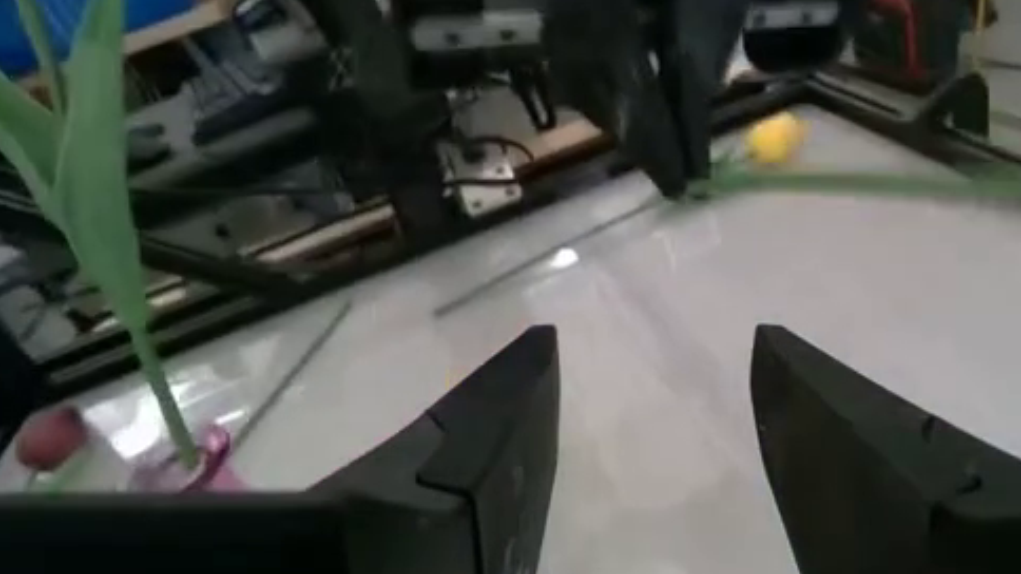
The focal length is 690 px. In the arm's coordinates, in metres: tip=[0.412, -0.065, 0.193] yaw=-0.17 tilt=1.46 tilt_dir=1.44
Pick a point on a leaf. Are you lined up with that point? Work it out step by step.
Leaf: at (20, 125)
Spot straight below the gripper: below the picture
Offset right in the picture ≈ -0.165 m
Offset up in the picture ≈ 0.097 m
Picture right, in the arm's axes = (cos(yaw), sin(yaw)) = (cos(-0.17), sin(-0.17)) = (0.986, -0.169)
Picture up, in the arm's axes = (-sin(yaw), cos(yaw)) = (0.169, 0.986)
Move = offset right × picture right + offset up × picture up = -0.165 × (0.986, -0.169) + 0.097 × (0.169, 0.986) = (-0.146, 0.124) m
Goal = tip + move = (0.412, -0.065) + (-0.146, 0.124) = (0.266, 0.059) m
Distance to move = √((-0.146)² + 0.124²) = 0.192 m
Lined up (within 0.02 m)? 0.192 ≥ 0.02, so no
